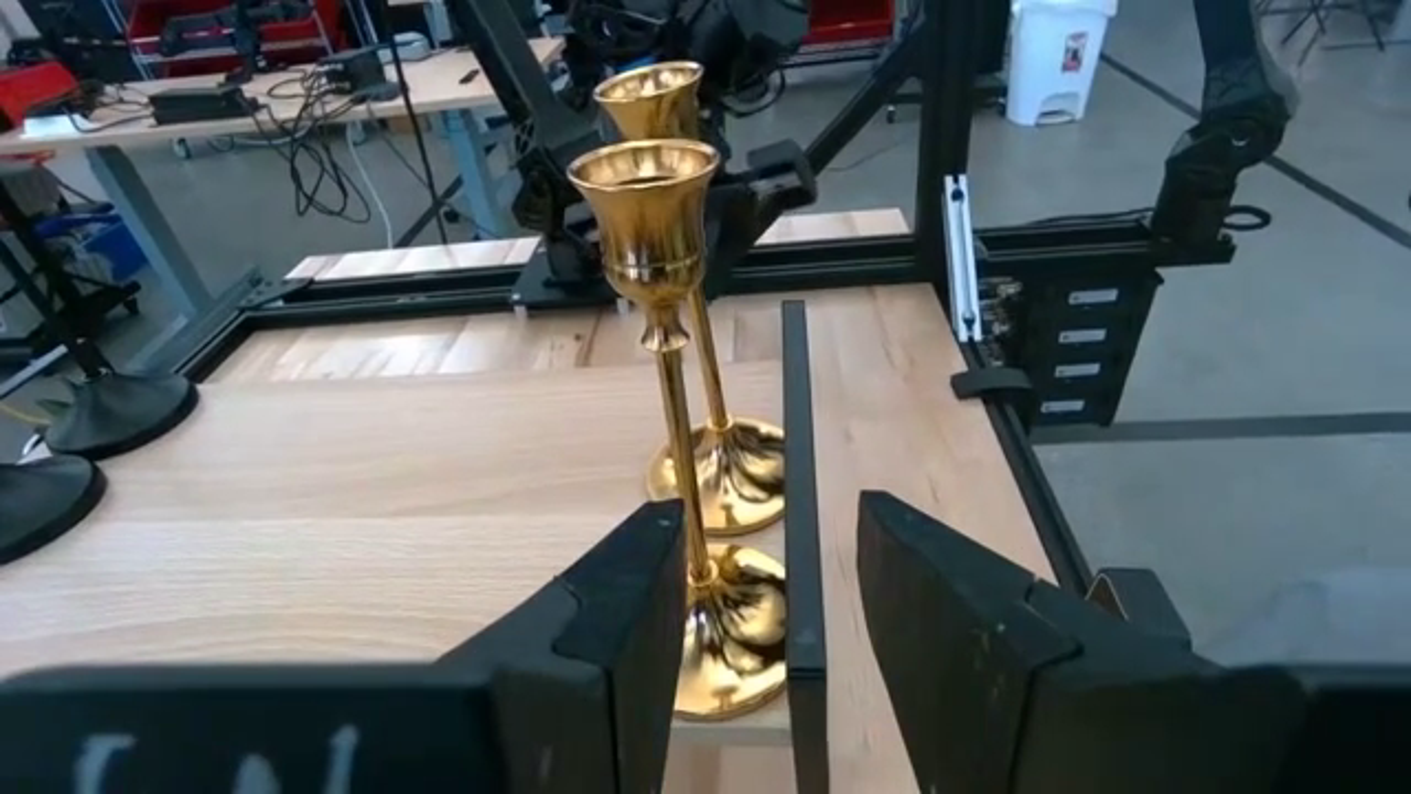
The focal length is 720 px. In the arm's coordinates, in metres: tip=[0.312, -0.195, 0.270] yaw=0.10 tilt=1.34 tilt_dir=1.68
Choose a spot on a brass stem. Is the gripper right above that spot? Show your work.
Brass stem: at (669, 356)
Going straight down, the gripper lands: below the picture
Error right in the picture ≈ -0.021 m
Error up in the picture ≈ 0.070 m
Picture right, in the arm's axes = (cos(yaw), sin(yaw)) = (cos(0.10), sin(0.10)) = (0.995, 0.100)
Picture up, in the arm's axes = (-sin(yaw), cos(yaw)) = (-0.100, 0.995)
Move = error right × picture right + error up × picture up = -0.021 × (0.995, 0.100) + 0.070 × (-0.100, 0.995) = (-0.028, 0.068) m
Target = tip + move = (0.312, -0.195) + (-0.028, 0.068) = (0.284, -0.127) m
Distance to move = √((-0.028)² + 0.068²) = 0.074 m
Lined up (within 0.02 m)? 0.074 ≥ 0.02, so no
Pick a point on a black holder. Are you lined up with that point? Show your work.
Black holder: at (51, 488)
Going straight down, the gripper lands: below the picture
Error right in the picture ≈ -0.316 m
Error up in the picture ≈ 0.164 m
Picture right, in the arm's axes = (cos(yaw), sin(yaw)) = (cos(0.10), sin(0.10)) = (0.995, 0.100)
Picture up, in the arm's axes = (-sin(yaw), cos(yaw)) = (-0.100, 0.995)
Move = error right × picture right + error up × picture up = -0.316 × (0.995, 0.100) + 0.164 × (-0.100, 0.995) = (-0.331, 0.132) m
Target = tip + move = (0.312, -0.195) + (-0.331, 0.132) = (-0.019, -0.063) m
Distance to move = √((-0.331)² + 0.132²) = 0.356 m
Lined up (within 0.02 m)? 0.356 ≥ 0.02, so no
